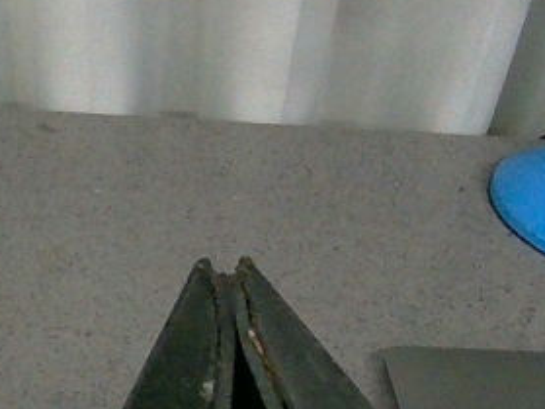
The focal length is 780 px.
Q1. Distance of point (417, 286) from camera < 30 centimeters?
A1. no

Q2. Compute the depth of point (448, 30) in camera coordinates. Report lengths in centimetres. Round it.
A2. 62 centimeters

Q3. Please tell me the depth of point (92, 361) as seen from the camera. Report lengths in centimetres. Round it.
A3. 41 centimeters

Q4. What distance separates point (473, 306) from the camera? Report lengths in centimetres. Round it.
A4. 50 centimeters

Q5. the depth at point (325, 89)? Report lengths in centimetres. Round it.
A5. 65 centimeters

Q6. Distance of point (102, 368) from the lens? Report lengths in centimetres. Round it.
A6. 41 centimeters

